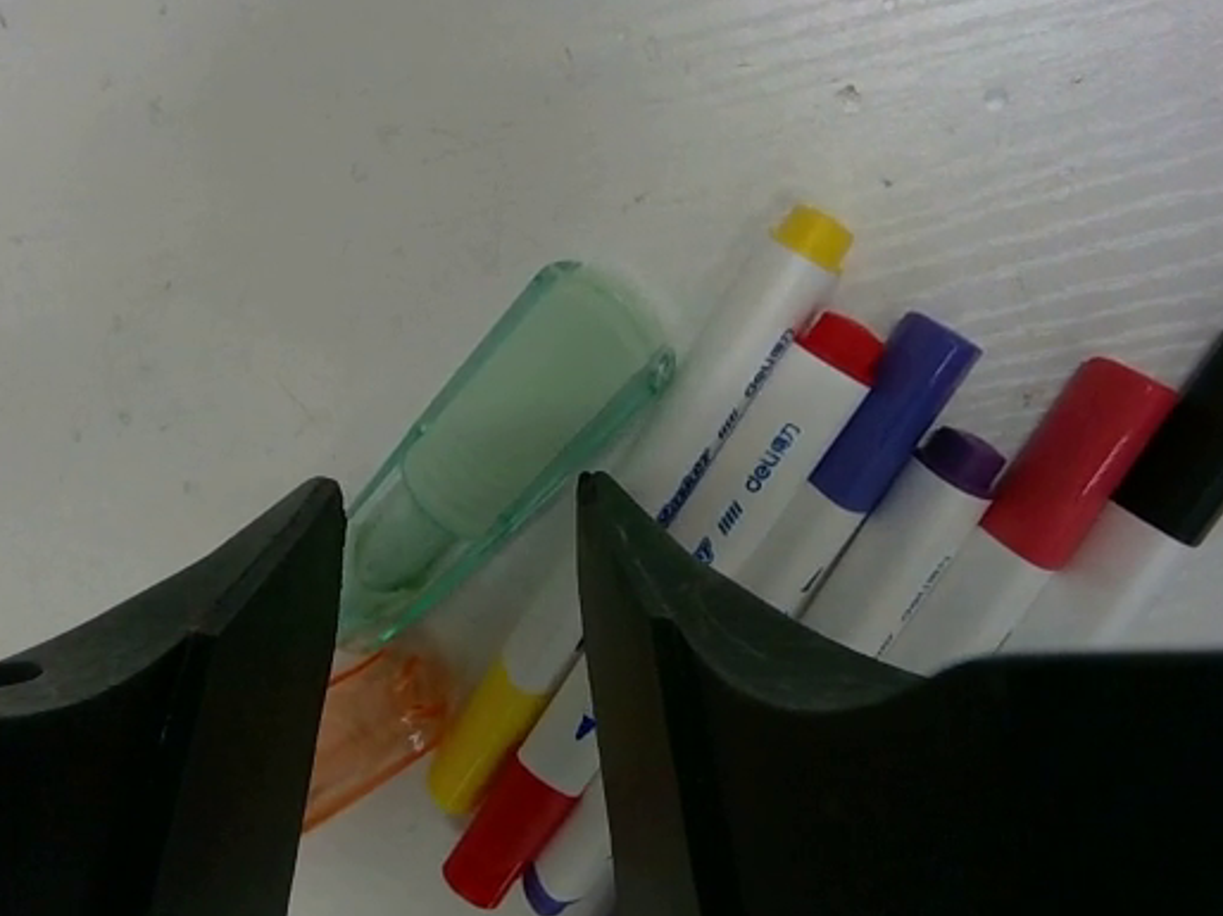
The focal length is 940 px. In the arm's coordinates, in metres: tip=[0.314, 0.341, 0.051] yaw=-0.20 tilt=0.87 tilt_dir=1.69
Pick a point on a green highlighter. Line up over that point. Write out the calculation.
Green highlighter: at (512, 412)
Where the gripper would land: (480, 484)
Gap right in the picture ≈ 0.006 m
Gap up in the picture ≈ 0.012 m
Picture right, in the arm's axes = (cos(yaw), sin(yaw)) = (cos(-0.20), sin(-0.20)) = (0.980, -0.199)
Picture up, in the arm's axes = (-sin(yaw), cos(yaw)) = (0.199, 0.980)
Move = gap right × picture right + gap up × picture up = 0.006 × (0.980, -0.199) + 0.012 × (0.199, 0.980) = (0.008, 0.011) m
Target = tip + move = (0.314, 0.341) + (0.008, 0.011) = (0.322, 0.352) m
Distance to move = √(0.008² + 0.011²) = 0.014 m
Lined up before moving (within 0.02 m)? 0.014 < 0.02, so yes
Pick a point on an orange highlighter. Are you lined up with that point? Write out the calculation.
Orange highlighter: at (374, 729)
Where the gripper would land: (480, 484)
Gap right in the picture ≈ -0.025 m
Gap up in the picture ≈ -0.049 m
Picture right, in the arm's axes = (cos(yaw), sin(yaw)) = (cos(-0.20), sin(-0.20)) = (0.980, -0.199)
Picture up, in the arm's axes = (-sin(yaw), cos(yaw)) = (0.199, 0.980)
Move = gap right × picture right + gap up × picture up = -0.025 × (0.980, -0.199) + (-0.049) × (0.199, 0.980) = (-0.034, -0.043) m
Target = tip + move = (0.314, 0.341) + (-0.034, -0.043) = (0.280, 0.298) m
Distance to move = √((-0.034)² + (-0.043)²) = 0.055 m
Lined up (within 0.02 m)? 0.055 ≥ 0.02, so no
